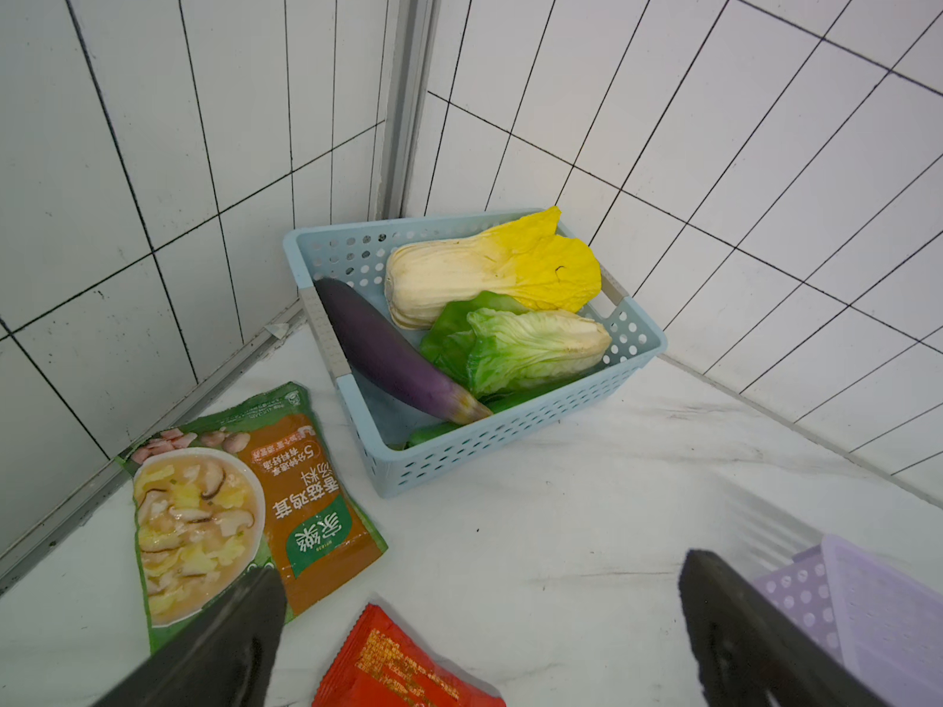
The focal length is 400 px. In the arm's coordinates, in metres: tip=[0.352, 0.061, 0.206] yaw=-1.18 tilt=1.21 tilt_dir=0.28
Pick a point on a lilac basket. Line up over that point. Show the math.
Lilac basket: at (905, 639)
Spot straight below the gripper: (365, 663)
Offset right in the image ≈ 0.404 m
Offset up in the image ≈ 0.022 m
Image right, in the arm's axes = (cos(yaw), sin(yaw)) = (cos(-1.18), sin(-1.18)) = (0.381, -0.925)
Image up, in the arm's axes = (-sin(yaw), cos(yaw)) = (0.925, 0.381)
Move = offset right × image right + offset up × image up = 0.404 × (0.381, -0.925) + 0.022 × (0.925, 0.381) = (0.174, -0.365) m
Target = tip + move = (0.352, 0.061) + (0.174, -0.365) = (0.526, -0.304) m
Distance to move = √(0.174² + (-0.365)²) = 0.404 m
Already lined up (within 0.02 m)? 0.404 ≥ 0.02, so no
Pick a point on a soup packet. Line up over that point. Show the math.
Soup packet: at (241, 499)
Spot straight below the gripper: (365, 663)
Offset right in the image ≈ -0.090 m
Offset up in the image ≈ 0.077 m
Image right, in the arm's axes = (cos(yaw), sin(yaw)) = (cos(-1.18), sin(-1.18)) = (0.381, -0.925)
Image up, in the arm's axes = (-sin(yaw), cos(yaw)) = (0.925, 0.381)
Move = offset right × image right + offset up × image up = -0.090 × (0.381, -0.925) + 0.077 × (0.925, 0.381) = (0.037, 0.113) m
Target = tip + move = (0.352, 0.061) + (0.037, 0.113) = (0.389, 0.174) m
Distance to move = √(0.037² + 0.113²) = 0.119 m
Already lined up (within 0.02 m)? 0.119 ≥ 0.02, so no
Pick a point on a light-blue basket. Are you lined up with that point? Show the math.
Light-blue basket: at (347, 251)
Spot straight below the gripper: (365, 663)
Offset right in the image ≈ -0.064 m
Offset up in the image ≈ 0.273 m
Image right, in the arm's axes = (cos(yaw), sin(yaw)) = (cos(-1.18), sin(-1.18)) = (0.381, -0.925)
Image up, in the arm's axes = (-sin(yaw), cos(yaw)) = (0.925, 0.381)
Move = offset right × image right + offset up × image up = -0.064 × (0.381, -0.925) + 0.273 × (0.925, 0.381) = (0.228, 0.163) m
Target = tip + move = (0.352, 0.061) + (0.228, 0.163) = (0.580, 0.224) m
Distance to move = √(0.228² + 0.163²) = 0.280 m
Lined up (within 0.02 m)? 0.280 ≥ 0.02, so no
